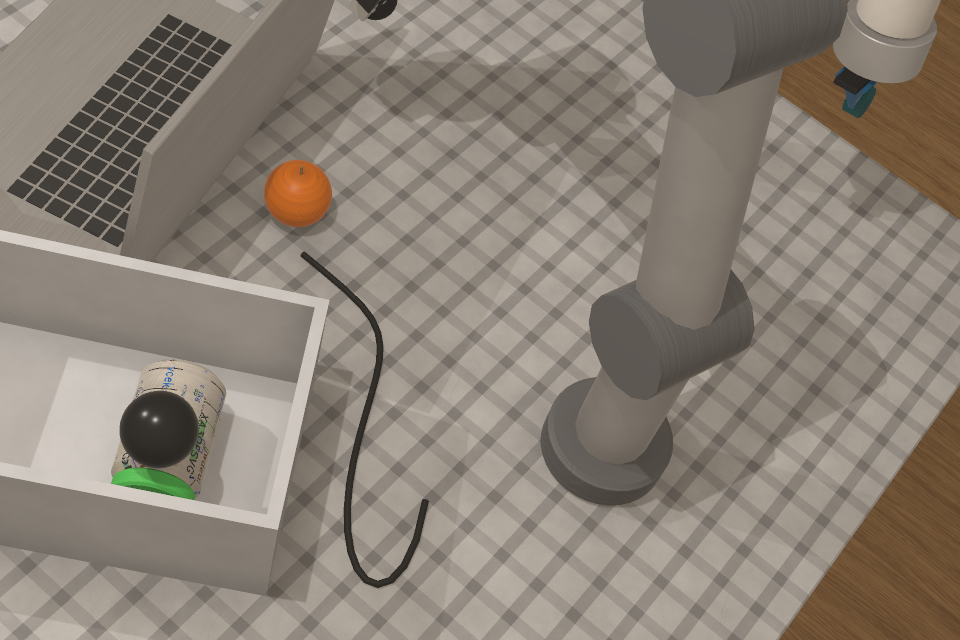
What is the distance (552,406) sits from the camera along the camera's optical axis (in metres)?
1.181

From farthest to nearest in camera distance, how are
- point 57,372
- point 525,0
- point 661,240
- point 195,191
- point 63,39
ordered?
1. point 525,0
2. point 63,39
3. point 195,191
4. point 57,372
5. point 661,240

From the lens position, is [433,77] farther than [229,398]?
Yes

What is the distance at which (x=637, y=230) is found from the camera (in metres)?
1.348

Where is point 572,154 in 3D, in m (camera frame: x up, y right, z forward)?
(0.164, 0.092, 1.386)

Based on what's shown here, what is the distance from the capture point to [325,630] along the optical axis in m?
1.067

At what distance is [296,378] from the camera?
117.2 cm

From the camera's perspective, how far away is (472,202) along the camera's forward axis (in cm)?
132.8

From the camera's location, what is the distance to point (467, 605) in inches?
43.35

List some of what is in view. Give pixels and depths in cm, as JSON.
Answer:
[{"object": "ball", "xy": [159, 429], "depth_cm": 99.4}]

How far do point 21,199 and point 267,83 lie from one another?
0.237 meters

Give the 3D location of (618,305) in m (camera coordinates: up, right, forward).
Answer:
(0.010, 0.100, 1.009)

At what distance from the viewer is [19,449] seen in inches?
43.18

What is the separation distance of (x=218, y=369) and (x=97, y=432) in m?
0.113

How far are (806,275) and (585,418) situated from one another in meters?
0.339

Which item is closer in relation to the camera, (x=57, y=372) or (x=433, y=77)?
(x=57, y=372)

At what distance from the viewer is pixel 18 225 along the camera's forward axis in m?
1.200

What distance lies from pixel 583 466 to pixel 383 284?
9.94 inches
